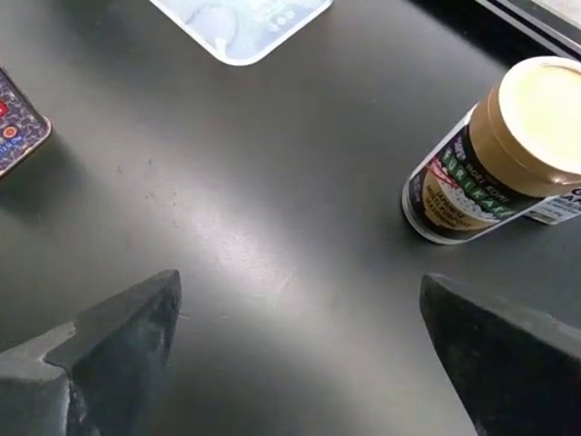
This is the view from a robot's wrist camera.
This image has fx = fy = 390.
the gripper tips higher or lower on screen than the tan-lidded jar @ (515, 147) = Lower.
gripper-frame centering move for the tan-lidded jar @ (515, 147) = Right: 9.5 centimetres and up: 2.8 centimetres.
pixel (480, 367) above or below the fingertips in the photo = Below.
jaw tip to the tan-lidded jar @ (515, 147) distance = 11.9 centimetres.
